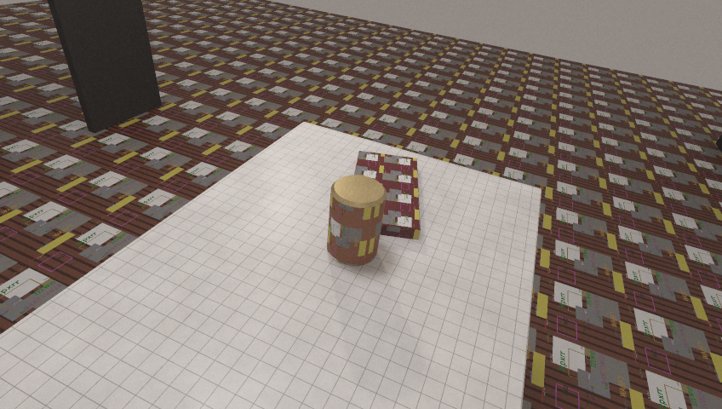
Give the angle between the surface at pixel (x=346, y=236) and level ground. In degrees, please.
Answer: 90
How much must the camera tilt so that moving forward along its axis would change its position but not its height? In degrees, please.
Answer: 35
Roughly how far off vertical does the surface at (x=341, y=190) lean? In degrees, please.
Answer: 89
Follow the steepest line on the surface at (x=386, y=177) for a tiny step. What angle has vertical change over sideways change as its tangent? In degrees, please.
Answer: 0
